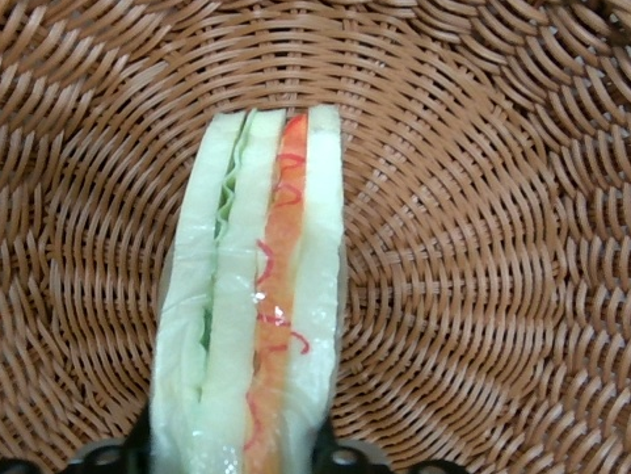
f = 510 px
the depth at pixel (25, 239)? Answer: About 20.2 cm from the camera.
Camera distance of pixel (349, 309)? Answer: Approximately 21.9 cm.
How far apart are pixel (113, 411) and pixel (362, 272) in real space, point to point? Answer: Somewhere around 12.8 cm.
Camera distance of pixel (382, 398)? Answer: It's roughly 22.2 cm from the lens.
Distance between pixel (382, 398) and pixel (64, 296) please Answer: Somewhere around 14.4 cm.
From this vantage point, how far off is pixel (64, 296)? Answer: Around 21.0 cm.
